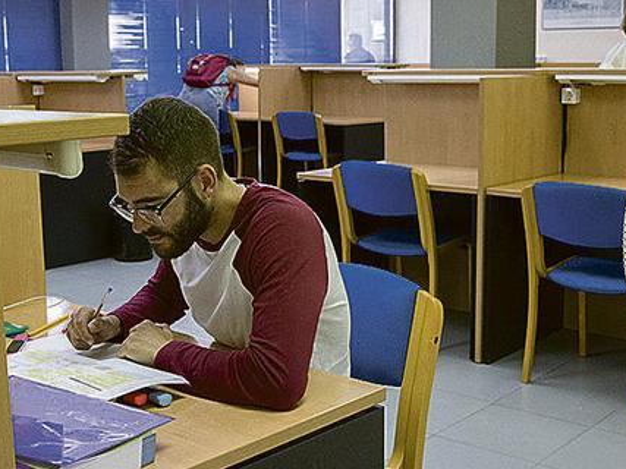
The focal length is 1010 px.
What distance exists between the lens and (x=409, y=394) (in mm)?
1666

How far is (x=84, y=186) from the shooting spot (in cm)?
578

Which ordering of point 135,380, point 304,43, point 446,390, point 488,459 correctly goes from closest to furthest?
1. point 135,380
2. point 488,459
3. point 446,390
4. point 304,43

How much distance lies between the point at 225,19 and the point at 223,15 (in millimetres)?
46

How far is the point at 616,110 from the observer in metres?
4.10

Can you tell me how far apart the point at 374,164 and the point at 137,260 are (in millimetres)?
2328

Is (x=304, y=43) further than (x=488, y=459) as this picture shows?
Yes

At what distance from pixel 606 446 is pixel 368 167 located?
144cm

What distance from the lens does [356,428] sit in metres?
1.39

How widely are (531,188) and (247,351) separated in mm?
2228

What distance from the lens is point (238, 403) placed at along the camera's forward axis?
54.1 inches

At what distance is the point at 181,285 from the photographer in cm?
178

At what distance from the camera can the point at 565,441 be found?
3.04 meters

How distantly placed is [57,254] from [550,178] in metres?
2.91

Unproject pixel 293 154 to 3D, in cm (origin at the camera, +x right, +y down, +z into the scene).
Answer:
(-13, -52, 656)

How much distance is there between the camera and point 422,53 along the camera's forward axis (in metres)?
12.2

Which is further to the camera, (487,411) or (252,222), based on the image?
(487,411)

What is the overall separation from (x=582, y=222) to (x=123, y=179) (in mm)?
2128

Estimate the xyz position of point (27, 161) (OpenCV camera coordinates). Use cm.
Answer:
(-29, -7, 101)

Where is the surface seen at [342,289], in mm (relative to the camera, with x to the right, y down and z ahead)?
(51, 96, 1761)

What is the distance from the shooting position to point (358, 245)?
4114mm

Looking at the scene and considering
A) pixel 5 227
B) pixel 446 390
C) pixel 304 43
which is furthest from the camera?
pixel 304 43

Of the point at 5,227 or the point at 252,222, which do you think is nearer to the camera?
the point at 252,222
